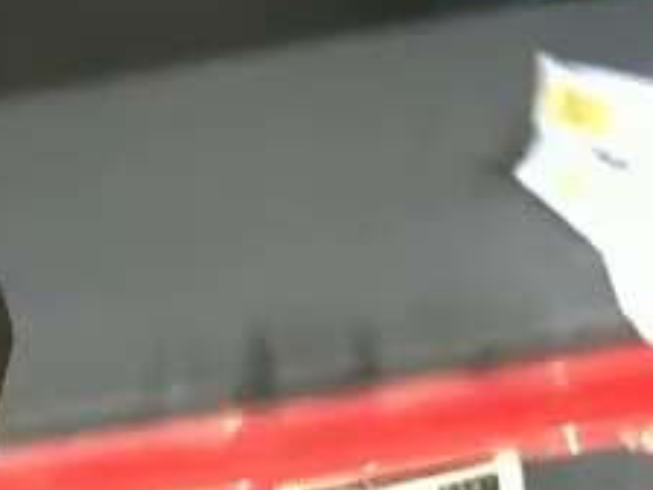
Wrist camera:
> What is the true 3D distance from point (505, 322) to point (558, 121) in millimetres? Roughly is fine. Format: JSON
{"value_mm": 84}
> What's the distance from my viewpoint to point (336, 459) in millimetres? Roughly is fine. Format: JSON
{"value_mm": 331}
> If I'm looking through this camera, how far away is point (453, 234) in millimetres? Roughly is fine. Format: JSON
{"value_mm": 340}
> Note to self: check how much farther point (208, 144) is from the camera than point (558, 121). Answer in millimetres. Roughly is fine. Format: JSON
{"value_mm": 100}
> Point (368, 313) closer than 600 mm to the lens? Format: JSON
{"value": true}
